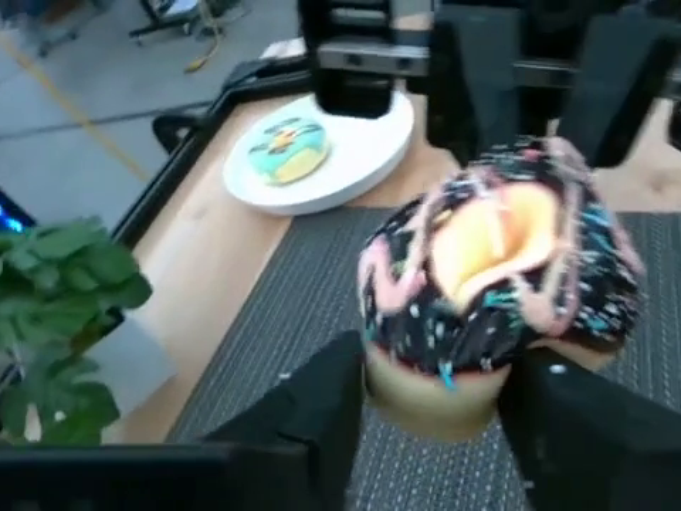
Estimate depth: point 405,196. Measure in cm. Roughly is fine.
39 centimeters.

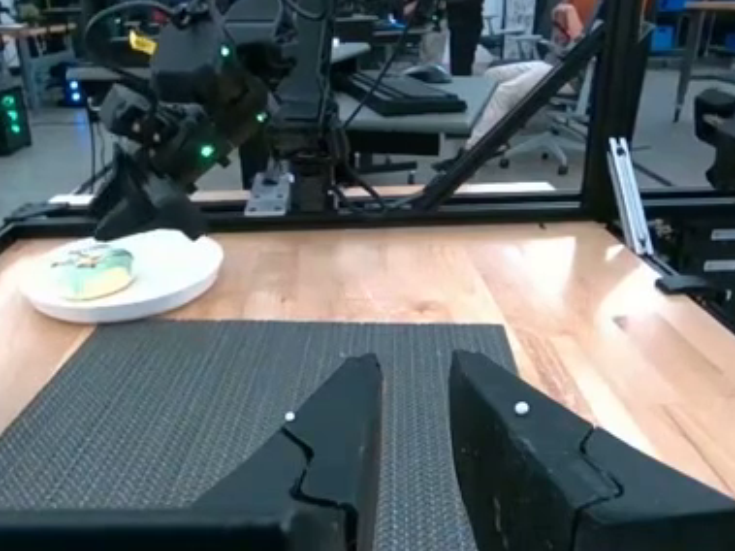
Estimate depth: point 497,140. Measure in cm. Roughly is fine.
76 centimeters.

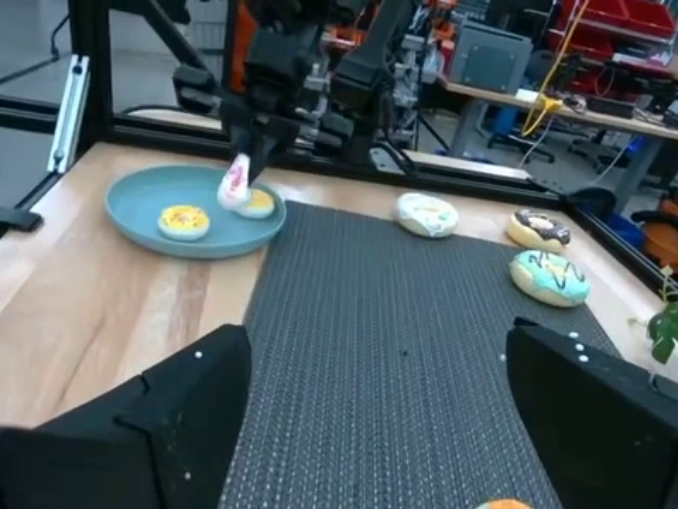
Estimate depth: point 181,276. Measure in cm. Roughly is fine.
40 centimeters.

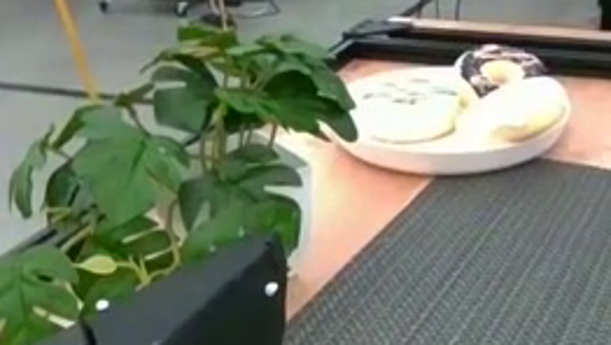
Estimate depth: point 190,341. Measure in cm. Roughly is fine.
8 centimeters.

